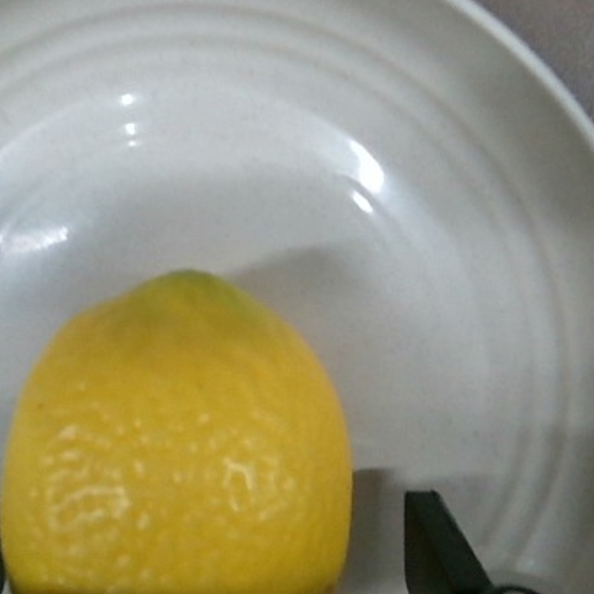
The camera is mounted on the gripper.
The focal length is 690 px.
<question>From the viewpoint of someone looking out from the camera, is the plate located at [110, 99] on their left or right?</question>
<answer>left</answer>
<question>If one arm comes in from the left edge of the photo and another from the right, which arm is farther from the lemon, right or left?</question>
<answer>right</answer>
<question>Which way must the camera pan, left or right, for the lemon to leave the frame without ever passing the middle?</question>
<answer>right</answer>
